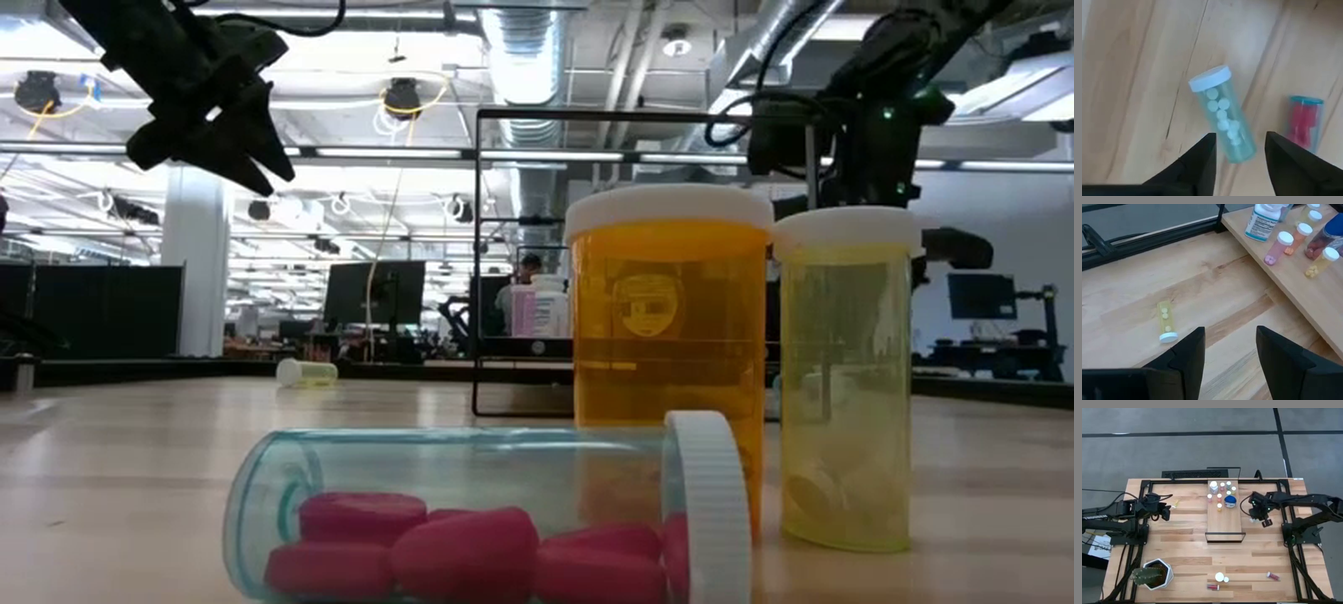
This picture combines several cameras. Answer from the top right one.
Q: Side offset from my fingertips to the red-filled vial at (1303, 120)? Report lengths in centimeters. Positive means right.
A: 4.7
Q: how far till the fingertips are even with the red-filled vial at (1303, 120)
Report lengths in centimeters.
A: 3.8
